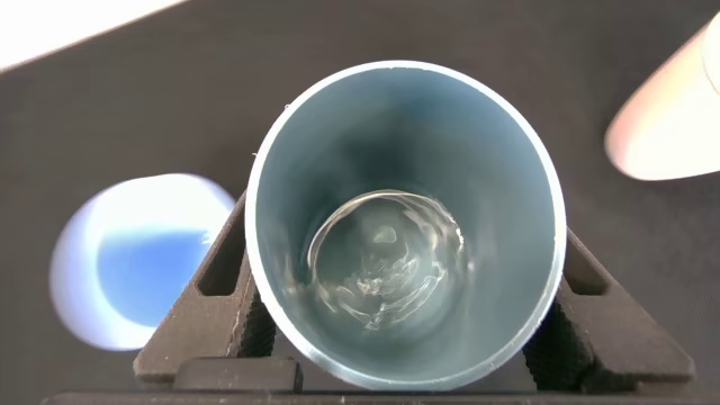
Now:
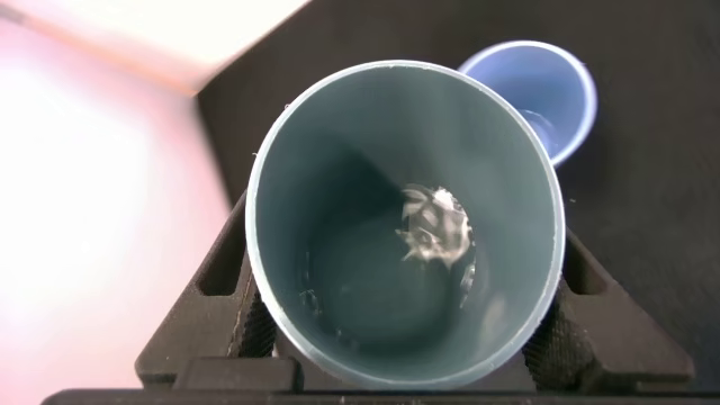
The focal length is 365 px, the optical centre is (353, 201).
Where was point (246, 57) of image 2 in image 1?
out of view
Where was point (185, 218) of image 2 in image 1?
out of view
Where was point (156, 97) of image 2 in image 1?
out of view
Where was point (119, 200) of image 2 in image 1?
out of view
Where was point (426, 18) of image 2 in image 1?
[171, 108]
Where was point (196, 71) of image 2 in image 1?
out of view
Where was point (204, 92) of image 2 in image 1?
out of view
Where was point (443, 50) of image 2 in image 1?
[182, 146]
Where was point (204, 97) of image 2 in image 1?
out of view
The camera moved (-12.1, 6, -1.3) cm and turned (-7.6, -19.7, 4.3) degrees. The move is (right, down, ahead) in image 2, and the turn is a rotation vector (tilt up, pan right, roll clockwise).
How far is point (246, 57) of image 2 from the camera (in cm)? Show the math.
Same point in image 1: out of view, so can't triangulate
Depth ≈ 44.1 cm
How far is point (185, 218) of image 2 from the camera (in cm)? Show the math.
Same point in image 1: out of view, so can't triangulate
Depth ≈ 37.6 cm
